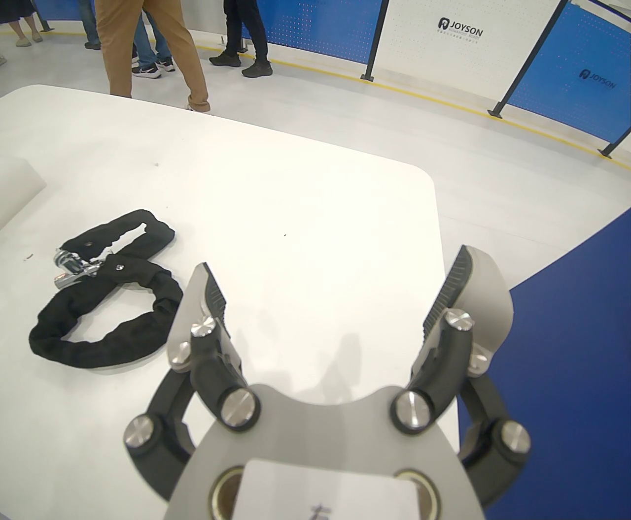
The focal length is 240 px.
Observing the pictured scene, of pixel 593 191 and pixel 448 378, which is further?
pixel 593 191

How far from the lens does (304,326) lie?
25.6cm

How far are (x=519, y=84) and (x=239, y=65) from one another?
2.764 m

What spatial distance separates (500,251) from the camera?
1309 millimetres

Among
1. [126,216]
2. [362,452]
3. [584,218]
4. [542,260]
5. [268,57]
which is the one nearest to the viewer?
[362,452]

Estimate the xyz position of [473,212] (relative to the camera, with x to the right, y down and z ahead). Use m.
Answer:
(0.912, -0.225, 1.477)

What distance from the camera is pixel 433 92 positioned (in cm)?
245.8

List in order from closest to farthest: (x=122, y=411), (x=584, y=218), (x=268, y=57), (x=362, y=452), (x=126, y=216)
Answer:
(x=362, y=452) → (x=122, y=411) → (x=126, y=216) → (x=584, y=218) → (x=268, y=57)

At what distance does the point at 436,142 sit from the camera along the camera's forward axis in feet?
6.337

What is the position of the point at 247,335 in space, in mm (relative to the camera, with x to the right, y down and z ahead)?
(-82, 90, 241)

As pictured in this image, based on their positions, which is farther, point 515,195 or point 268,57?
point 268,57

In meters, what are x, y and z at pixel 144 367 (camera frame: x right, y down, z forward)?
(-0.172, 0.112, 0.206)

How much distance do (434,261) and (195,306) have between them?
1.058 feet

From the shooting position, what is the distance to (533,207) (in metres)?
1.626

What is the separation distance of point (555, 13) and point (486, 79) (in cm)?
69.4

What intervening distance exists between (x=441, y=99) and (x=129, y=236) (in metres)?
3.094

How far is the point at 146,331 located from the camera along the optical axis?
0.205 m

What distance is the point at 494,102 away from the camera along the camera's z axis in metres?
2.404

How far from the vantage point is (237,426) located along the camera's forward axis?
0.052 metres

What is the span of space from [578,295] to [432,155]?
1.720 m

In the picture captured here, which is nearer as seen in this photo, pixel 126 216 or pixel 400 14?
pixel 126 216

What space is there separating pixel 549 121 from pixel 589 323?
327.0 cm

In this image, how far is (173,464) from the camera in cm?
5.4
